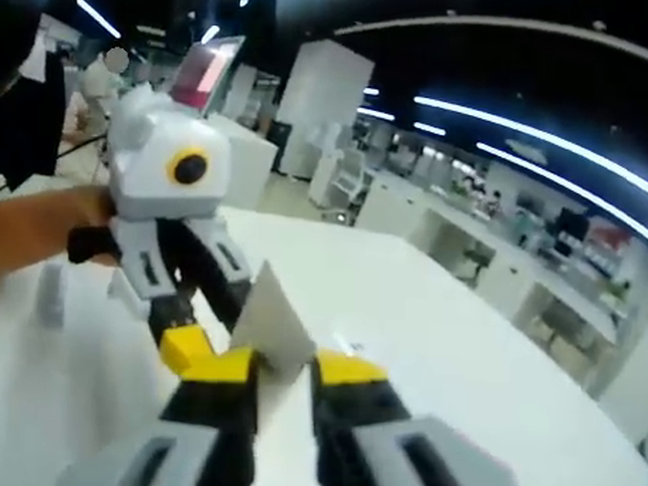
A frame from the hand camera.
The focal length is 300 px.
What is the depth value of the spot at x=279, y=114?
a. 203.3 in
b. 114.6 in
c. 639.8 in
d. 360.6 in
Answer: a.
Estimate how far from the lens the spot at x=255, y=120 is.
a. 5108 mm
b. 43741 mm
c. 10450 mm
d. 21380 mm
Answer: a.
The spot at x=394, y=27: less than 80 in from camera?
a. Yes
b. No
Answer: b.
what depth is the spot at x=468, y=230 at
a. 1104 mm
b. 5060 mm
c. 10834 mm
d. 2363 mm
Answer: d.
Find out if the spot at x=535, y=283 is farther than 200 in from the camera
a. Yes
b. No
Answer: b.
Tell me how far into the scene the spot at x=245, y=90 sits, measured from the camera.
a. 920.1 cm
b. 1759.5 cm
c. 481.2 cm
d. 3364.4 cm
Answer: c.
